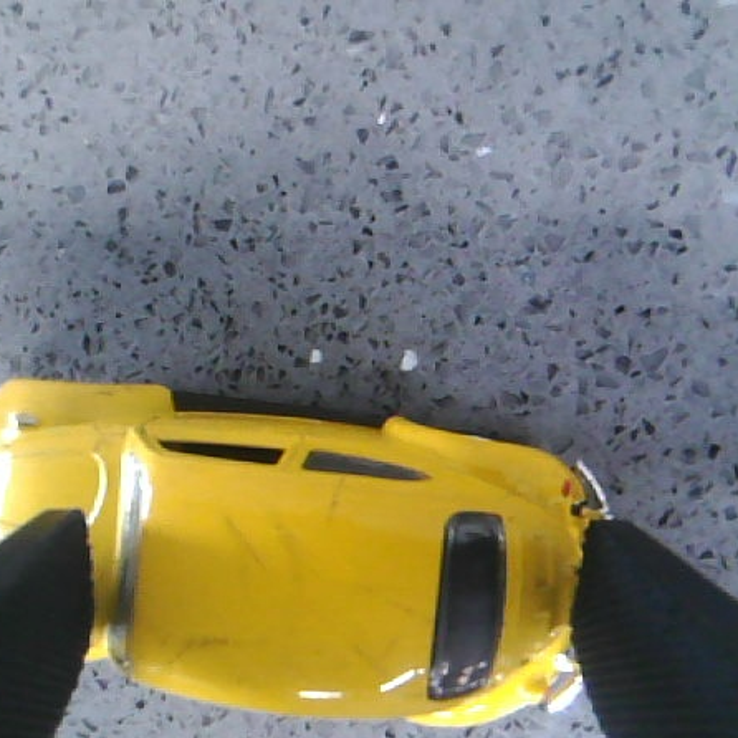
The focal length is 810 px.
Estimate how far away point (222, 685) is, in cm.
10.7
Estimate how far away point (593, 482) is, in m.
0.14
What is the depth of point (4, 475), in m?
0.12
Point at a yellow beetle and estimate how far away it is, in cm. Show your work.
Pixel: (292, 566)
Endpoints: (254, 707), (292, 417)
Apparent size = √((292 − 254)² + (707 − 417)²) = 292 px
True size ≈ 4.1 cm
Distance from the camera = focal length × true size ÷ apparent size = 810 × 4.1 ÷ 292 = 11.4 cm
